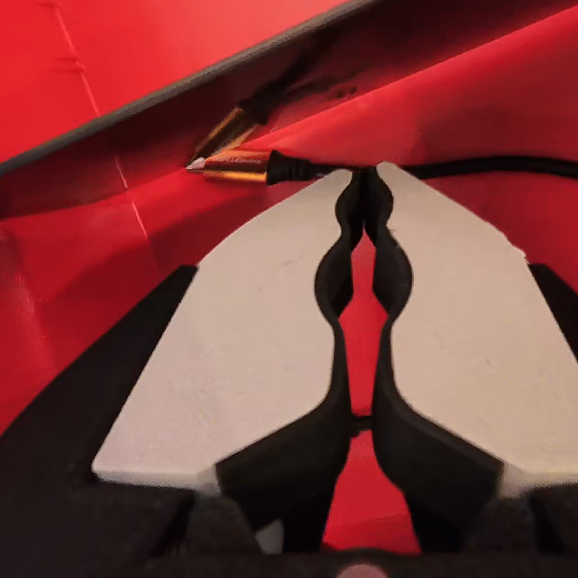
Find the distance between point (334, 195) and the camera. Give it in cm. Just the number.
11.0
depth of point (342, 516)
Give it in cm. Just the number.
19.7
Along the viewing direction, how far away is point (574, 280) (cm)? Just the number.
14.4
